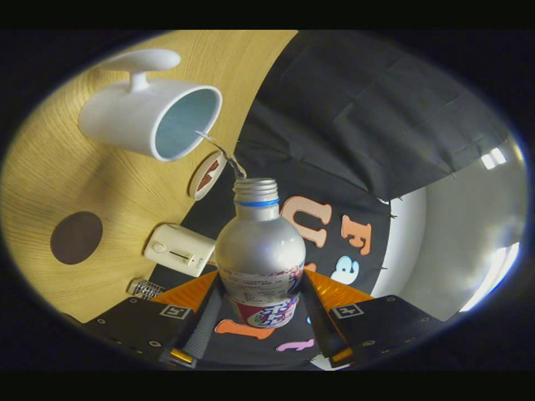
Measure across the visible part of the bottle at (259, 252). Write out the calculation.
Actual size ≈ 5.9 cm
Opposite edges: (215, 246), (304, 258)
Size in the image = √((304 - 215)² + (258 - 246)²) = 90 px
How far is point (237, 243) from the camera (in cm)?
10.6
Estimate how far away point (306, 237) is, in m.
0.90
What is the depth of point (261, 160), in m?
0.92
